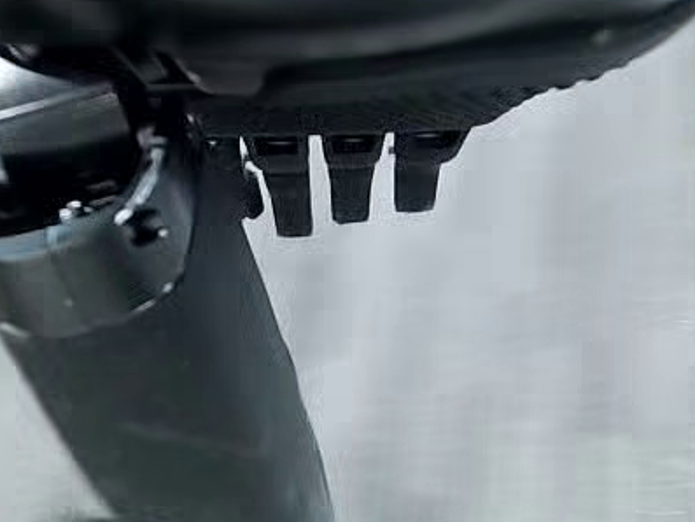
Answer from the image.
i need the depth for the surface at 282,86 Around 60 mm
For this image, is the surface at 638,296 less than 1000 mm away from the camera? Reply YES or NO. YES
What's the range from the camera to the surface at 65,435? Around 68 mm
